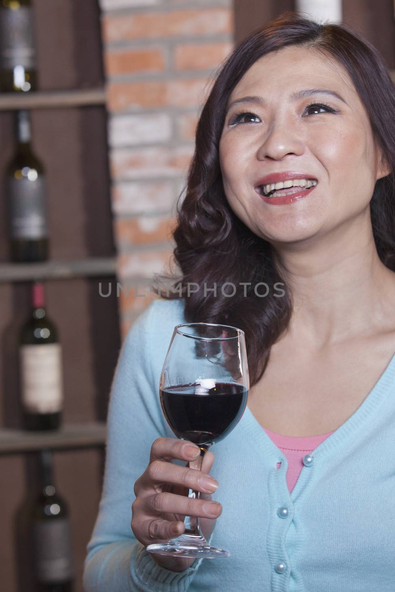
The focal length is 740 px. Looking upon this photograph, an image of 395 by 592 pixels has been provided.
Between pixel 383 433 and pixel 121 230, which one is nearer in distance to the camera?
pixel 383 433

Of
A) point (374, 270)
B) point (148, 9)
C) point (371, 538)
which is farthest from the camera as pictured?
point (148, 9)

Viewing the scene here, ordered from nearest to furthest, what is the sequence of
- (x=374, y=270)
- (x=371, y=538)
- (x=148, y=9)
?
(x=371, y=538) < (x=374, y=270) < (x=148, y=9)

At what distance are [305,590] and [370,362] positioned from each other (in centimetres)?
37

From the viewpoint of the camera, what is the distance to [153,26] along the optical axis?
2026mm

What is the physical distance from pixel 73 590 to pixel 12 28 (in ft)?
5.37

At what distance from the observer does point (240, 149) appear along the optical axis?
1180 millimetres

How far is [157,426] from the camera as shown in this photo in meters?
1.25

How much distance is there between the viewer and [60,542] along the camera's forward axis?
2.07m

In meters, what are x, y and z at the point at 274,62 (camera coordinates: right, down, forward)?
(0.13, -0.38, 1.21)

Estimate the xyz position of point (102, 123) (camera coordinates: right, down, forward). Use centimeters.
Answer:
(-29, -52, 221)

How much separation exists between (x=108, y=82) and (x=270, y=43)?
3.02 ft

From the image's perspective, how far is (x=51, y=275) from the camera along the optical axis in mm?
2113

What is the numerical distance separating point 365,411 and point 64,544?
50.0 inches

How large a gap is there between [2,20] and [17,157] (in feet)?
1.23

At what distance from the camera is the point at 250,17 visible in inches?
86.9

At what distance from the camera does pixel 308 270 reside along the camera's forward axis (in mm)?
1242

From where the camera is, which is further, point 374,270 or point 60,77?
point 60,77

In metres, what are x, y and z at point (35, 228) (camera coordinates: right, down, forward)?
(-0.45, -0.19, 2.06)

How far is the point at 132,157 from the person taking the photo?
2.06m

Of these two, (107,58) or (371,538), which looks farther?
(107,58)

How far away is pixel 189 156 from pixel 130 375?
0.93 metres

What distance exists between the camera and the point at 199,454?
0.84m
